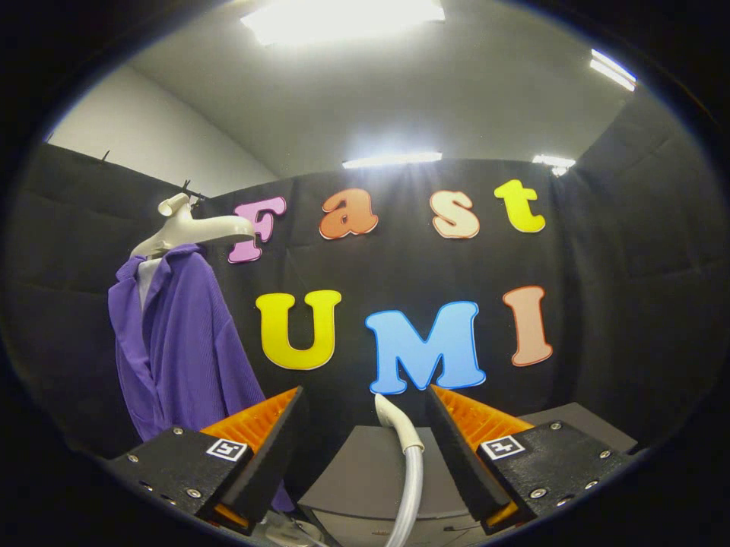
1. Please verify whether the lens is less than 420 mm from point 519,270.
no
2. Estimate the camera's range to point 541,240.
It's about 715 mm away.
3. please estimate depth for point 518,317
Approximately 662 mm.
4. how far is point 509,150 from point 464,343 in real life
3041 mm
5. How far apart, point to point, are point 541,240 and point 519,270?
Estimated: 170 mm.
